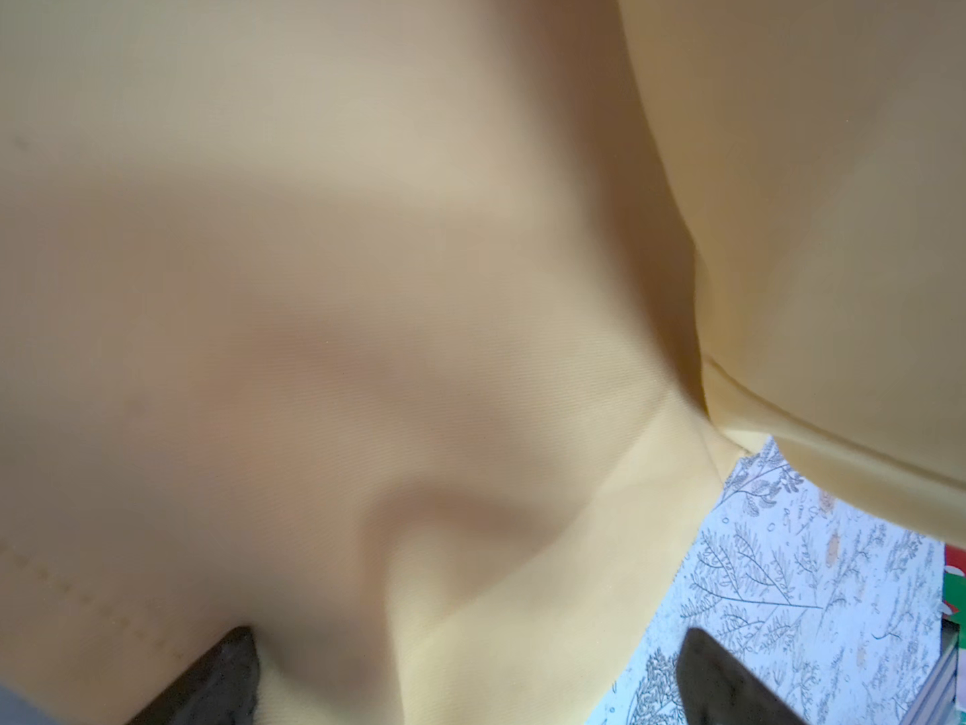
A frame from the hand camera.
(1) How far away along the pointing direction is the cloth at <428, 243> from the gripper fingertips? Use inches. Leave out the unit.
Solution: 1.7
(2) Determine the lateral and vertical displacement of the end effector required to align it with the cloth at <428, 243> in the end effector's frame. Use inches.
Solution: 0.3 to the left and 2.8 up
